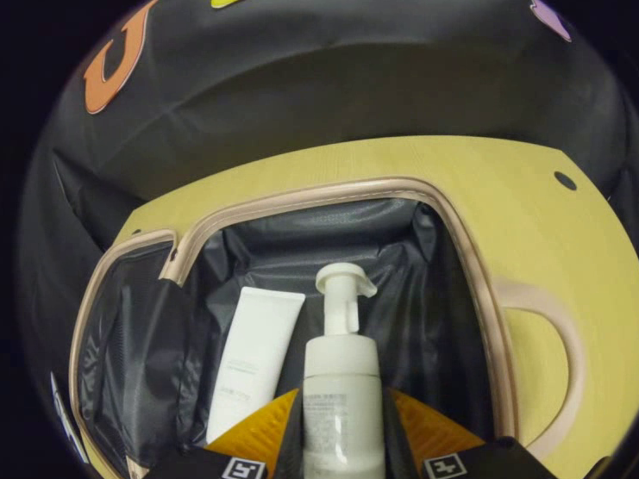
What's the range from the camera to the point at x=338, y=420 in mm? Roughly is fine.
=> 90mm
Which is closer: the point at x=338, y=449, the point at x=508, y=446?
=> The point at x=508, y=446
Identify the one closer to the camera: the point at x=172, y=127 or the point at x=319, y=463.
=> The point at x=319, y=463
